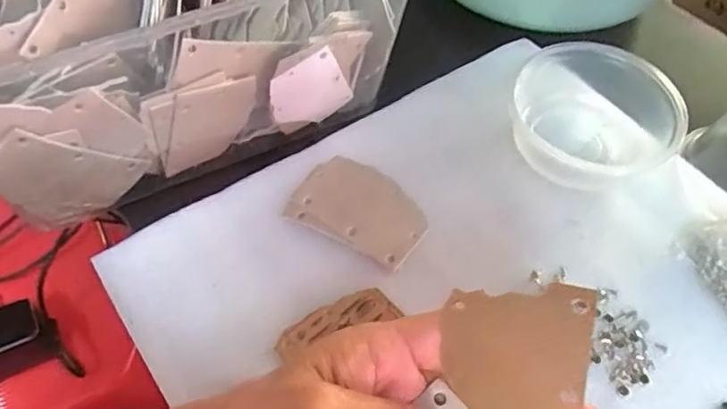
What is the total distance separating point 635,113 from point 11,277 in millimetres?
653

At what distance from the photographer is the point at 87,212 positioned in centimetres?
38.8

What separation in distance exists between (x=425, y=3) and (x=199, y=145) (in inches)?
9.16

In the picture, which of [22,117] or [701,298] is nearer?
[22,117]

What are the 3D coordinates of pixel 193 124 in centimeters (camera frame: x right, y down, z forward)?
(-10.5, -5.0, 36.9)

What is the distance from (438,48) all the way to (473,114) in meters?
0.11

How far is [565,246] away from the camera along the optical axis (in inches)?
15.20

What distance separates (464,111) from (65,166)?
271 mm

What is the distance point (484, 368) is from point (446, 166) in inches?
8.12

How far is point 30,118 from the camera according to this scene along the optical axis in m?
0.31

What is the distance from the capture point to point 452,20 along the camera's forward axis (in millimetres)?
515

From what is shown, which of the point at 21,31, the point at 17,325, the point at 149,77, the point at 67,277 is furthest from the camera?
the point at 67,277

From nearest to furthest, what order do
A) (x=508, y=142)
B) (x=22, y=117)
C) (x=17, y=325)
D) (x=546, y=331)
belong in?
(x=546, y=331) < (x=22, y=117) < (x=508, y=142) < (x=17, y=325)

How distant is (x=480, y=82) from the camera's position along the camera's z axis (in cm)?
46.3

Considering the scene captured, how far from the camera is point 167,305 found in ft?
1.16

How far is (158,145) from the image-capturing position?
0.37m

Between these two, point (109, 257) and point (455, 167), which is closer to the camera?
point (109, 257)

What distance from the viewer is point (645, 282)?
370 mm

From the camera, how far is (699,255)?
37.4 cm

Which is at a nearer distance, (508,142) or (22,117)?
(22,117)

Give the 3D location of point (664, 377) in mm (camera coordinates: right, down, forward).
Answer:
(169, 97, 335)

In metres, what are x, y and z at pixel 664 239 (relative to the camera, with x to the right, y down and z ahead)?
(0.198, 0.023, 0.390)

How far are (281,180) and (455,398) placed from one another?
8.13 inches
